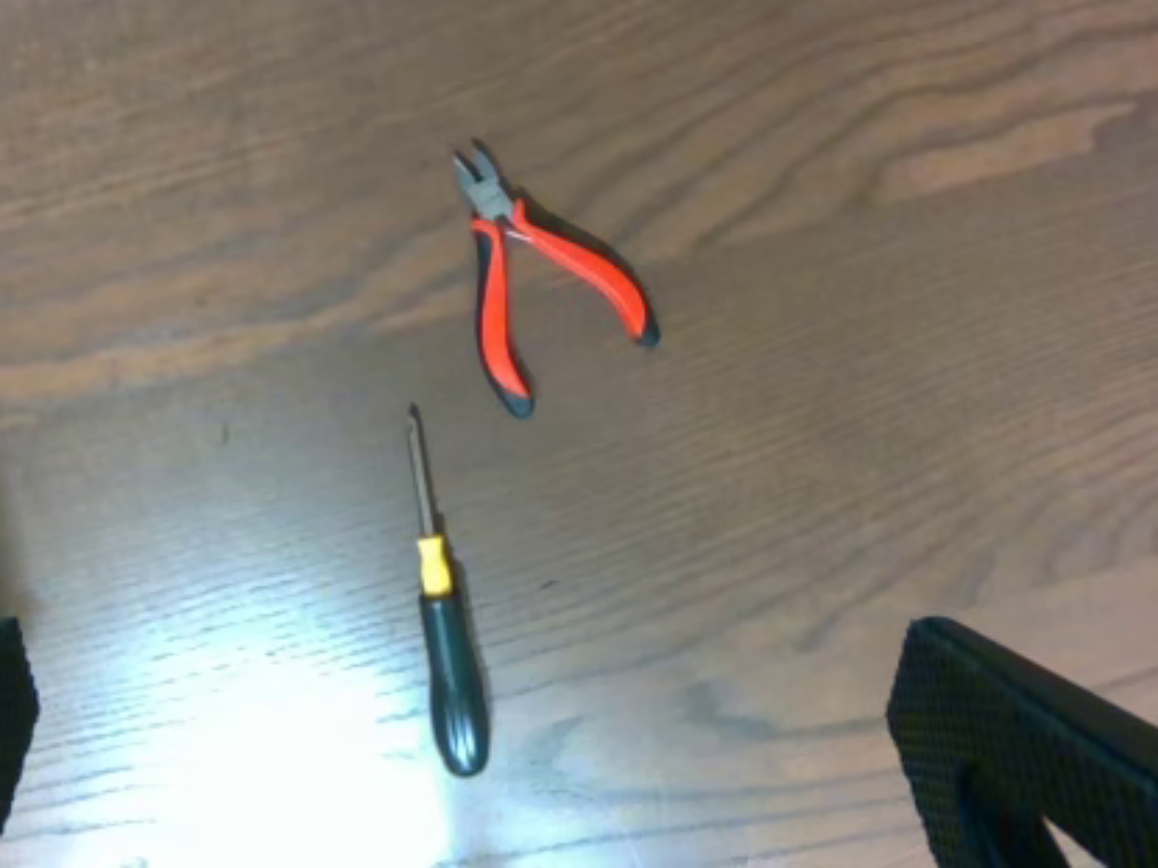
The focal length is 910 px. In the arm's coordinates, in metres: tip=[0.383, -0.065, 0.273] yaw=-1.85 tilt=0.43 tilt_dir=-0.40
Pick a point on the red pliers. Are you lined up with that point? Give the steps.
Red pliers: at (503, 221)
Going straight down, the gripper lands at: (421, 445)
Gap right in the picture ≈ 0.033 m
Gap up in the picture ≈ 0.092 m
Picture right, in the arm's axes = (cos(yaw), sin(yaw)) = (cos(-1.85), sin(-1.85)) = (-0.276, -0.961)
Picture up, in the arm's axes = (-sin(yaw), cos(yaw)) = (0.961, -0.276)
Move = gap right · picture right + gap up · picture up = 0.033 · (-0.276, -0.961) + 0.092 · (0.961, -0.276) = (0.079, -0.057) m
New position = tip + move = (0.383, -0.065) + (0.079, -0.057) = (0.462, -0.122) m
Length of the move = √(0.079² + (-0.057)²) = 0.097 m
Lined up (within 0.02 m)? 0.097 ≥ 0.02, so no
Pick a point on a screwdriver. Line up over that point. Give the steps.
Screwdriver: at (459, 699)
Going straight down, the gripper lands at: (421, 445)
Gap right in the picture ≈ 0.016 m
Gap up in the picture ≈ -0.104 m
Picture right, in the arm's axes = (cos(yaw), sin(yaw)) = (cos(-1.85), sin(-1.85)) = (-0.276, -0.961)
Picture up, in the arm's axes = (-sin(yaw), cos(yaw)) = (0.961, -0.276)
Move = gap right · picture right + gap up · picture up = 0.016 · (-0.276, -0.961) + (-0.104) · (0.961, -0.276) = (-0.104, 0.013) m
New position = tip + move = (0.383, -0.065) + (-0.104, 0.013) = (0.279, -0.052) m
Length of the move = √((-0.104)² + 0.013²) = 0.105 m
Lined up to begin with (within 0.02 m)? 0.105 ≥ 0.02, so no
